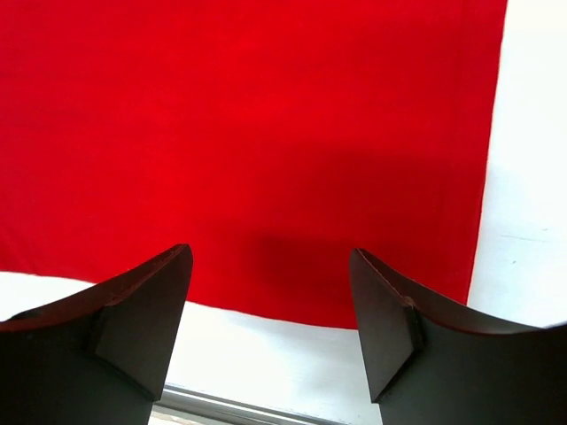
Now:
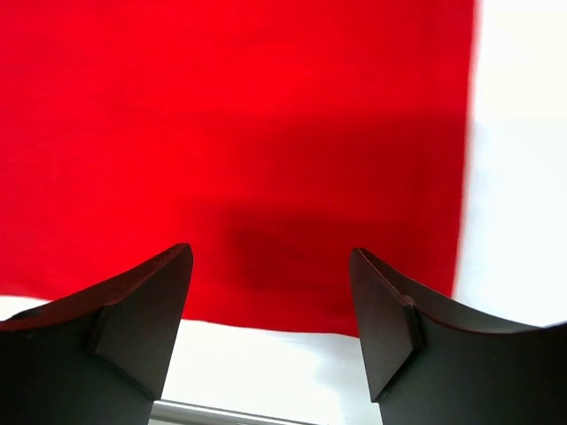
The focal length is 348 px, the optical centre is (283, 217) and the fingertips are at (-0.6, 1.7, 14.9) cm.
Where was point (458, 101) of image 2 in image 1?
[481, 140]
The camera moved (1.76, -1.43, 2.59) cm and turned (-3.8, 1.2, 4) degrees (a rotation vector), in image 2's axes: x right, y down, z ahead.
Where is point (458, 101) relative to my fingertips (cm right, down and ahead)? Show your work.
Match in image 1: (481, 140)
Lens distortion: too large to triangulate
Depth by eye ~ 14.1 cm
Right of the camera = (x - centre x) * depth / focal length = (458 - 283) * 14.1 / 348 = 7.1 cm
Down from the camera = (y - centre y) * depth / focal length = (101 - 217) * 14.1 / 348 = -4.7 cm
From the fingertips = (right, down, depth) - fingertips = (7.1, -4.7, 14.1) - (-0.6, 1.7, 14.9) = (7.7, -6.4, -0.8) cm
Would closing now pinch that exact spot? no
